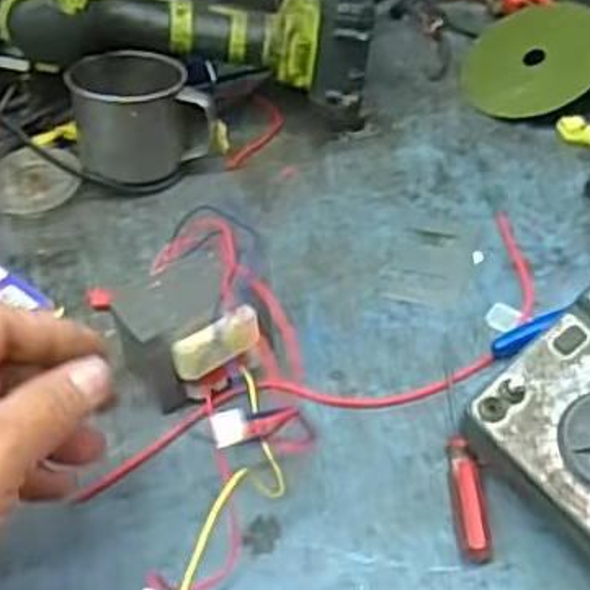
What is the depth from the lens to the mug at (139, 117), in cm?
56.4
